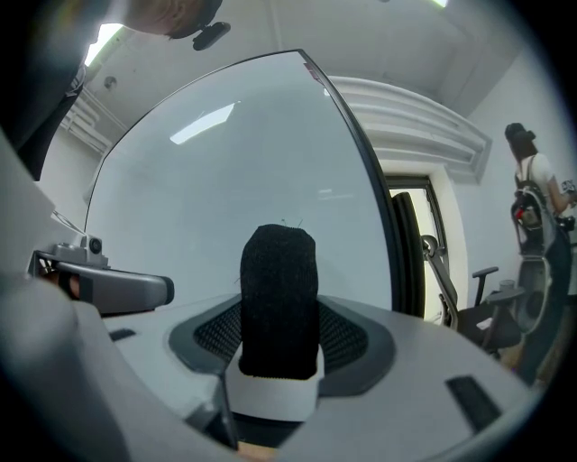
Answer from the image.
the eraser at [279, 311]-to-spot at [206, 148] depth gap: 0.12m.
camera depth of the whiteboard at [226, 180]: 0.17m.
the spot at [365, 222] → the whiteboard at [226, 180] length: 0.19m.
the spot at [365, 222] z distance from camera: 0.14m.
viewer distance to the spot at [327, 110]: 0.18m.
